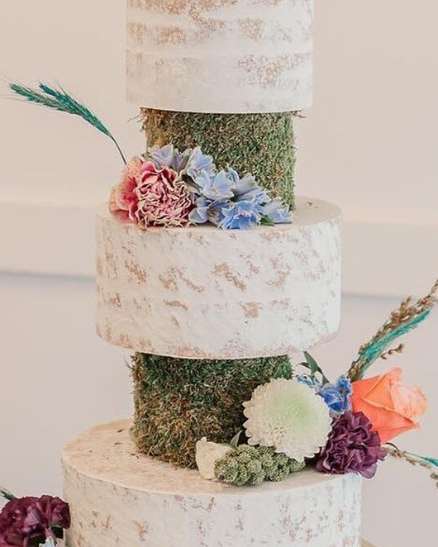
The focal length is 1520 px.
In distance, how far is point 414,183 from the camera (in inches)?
90.7

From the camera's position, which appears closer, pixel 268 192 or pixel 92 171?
pixel 268 192

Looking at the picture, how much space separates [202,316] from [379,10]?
3.09 feet

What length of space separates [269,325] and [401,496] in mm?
966

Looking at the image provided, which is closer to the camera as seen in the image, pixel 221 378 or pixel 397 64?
pixel 221 378

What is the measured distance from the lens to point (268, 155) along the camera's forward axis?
1.51m

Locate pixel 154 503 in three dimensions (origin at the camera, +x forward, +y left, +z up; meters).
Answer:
(1.49, 0.06, -0.22)

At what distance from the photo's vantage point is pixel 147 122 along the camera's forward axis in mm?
1538

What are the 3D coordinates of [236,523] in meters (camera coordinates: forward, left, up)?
(1.48, -0.02, -0.24)

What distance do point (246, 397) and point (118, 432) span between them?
0.67 feet

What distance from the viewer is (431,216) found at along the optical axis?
7.57 ft

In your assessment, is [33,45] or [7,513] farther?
[33,45]

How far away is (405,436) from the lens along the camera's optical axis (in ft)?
7.74

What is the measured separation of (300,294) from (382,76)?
862mm

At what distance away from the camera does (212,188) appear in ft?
4.80

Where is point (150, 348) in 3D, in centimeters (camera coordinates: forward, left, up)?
(150, 7, -7)

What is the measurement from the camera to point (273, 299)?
4.88 feet

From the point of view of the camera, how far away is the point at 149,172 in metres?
1.47

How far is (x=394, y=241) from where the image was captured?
2.30m

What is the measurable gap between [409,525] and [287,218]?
1010 mm

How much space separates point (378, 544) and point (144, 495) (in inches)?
38.6
